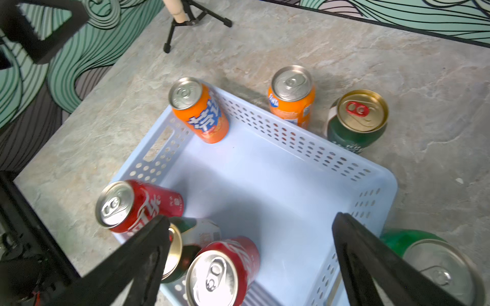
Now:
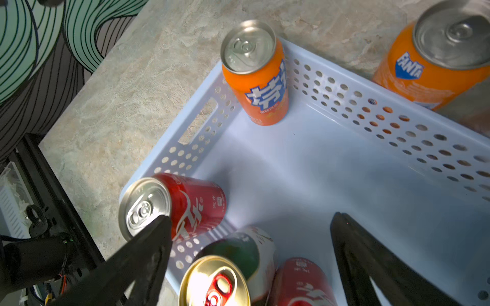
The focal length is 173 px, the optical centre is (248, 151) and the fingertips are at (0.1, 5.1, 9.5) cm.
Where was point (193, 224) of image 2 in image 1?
[151, 212]
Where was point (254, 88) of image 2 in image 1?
[191, 117]
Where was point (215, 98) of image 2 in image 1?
[171, 126]
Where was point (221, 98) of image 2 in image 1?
[176, 125]
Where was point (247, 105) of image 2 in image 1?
[194, 129]
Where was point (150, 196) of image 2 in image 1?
[119, 194]
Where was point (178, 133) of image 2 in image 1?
[142, 152]
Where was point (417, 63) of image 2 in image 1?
[275, 99]
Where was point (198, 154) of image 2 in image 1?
[161, 169]
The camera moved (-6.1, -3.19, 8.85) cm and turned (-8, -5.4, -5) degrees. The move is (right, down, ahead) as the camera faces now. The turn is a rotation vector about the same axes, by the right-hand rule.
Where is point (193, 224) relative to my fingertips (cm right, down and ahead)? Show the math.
In image 1: (151, 212)
Lens distortion: small
With the camera's turn undone = (151, 212) rotated by (8, 5.4, 5) degrees = (171, 177)
Shift in y = 177 - 224 = -47 px
Pixels from centre = 177 - 151 = 26 px
Depth = (focal length × move down - pixels from centre × move ahead) / shift = (173 × (-3.19) - 26 × 8.85) / (-47) = (-551.87 - 230.1) / (-47) = -781.97 / (-47) = 16.6 cm
Right of the camera ≈ -5.3 cm
Down from the camera ≈ 6.6 cm
Offset = (right, down, depth) - fingertips = (-5.3, 6.6, 16.6) - (0.1, 5.1, 9.5) = (-5.4, 1.5, 7.1) cm
Would closing now pinch that exact spot? no
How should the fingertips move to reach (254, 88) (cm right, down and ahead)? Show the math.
In image 1: (191, 117)
Lens distortion: small
With the camera's turn undone = (191, 117) rotated by (8, 5.4, 5) degrees = (211, 88)
Shift in x = 211 - 254 = -43 px
Pixels from centre = 211 - 248 = -37 px
Depth = (focal length × move right - pixels from centre × move ahead) / shift = (173 × (-6.1) - (-37) × 8.85) / (-43) = (-1055.3 - (-327.45)) / (-43) = -727.85 / (-43) = 16.9 cm
Right of the camera ≈ 0.6 cm
Down from the camera ≈ -5.8 cm
Offset = (right, down, depth) - fingertips = (0.6, -5.8, 16.9) - (0.1, 5.1, 9.5) = (0.5, -10.9, 7.4) cm
Would closing now pinch that exact spot? no
